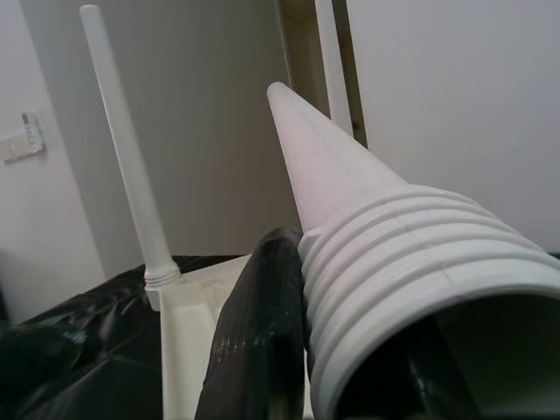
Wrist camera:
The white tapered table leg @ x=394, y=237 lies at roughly 6.2 centimeters from the camera.
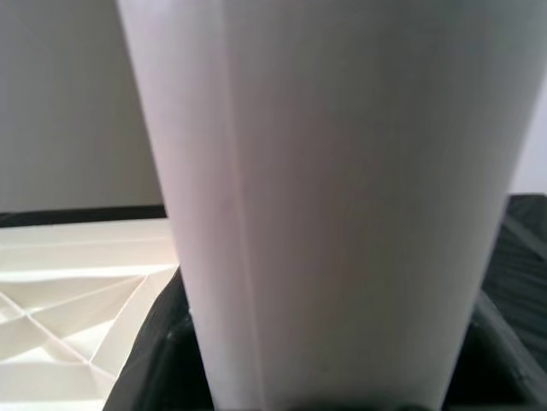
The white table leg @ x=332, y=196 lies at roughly 4.5 centimeters from the camera.
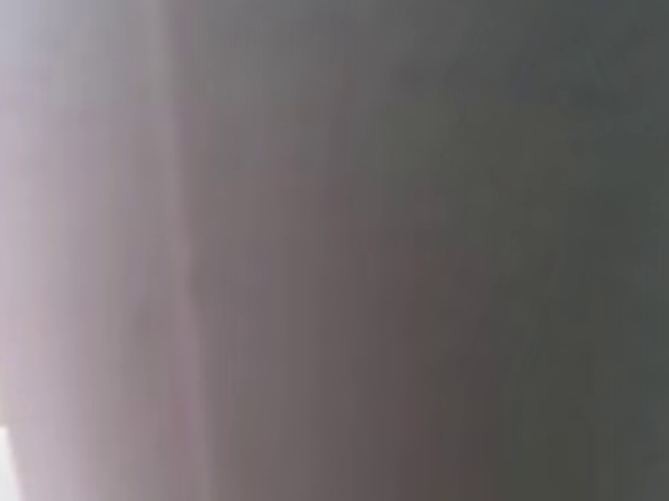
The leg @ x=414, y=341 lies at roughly 4.5 centimeters from the camera.
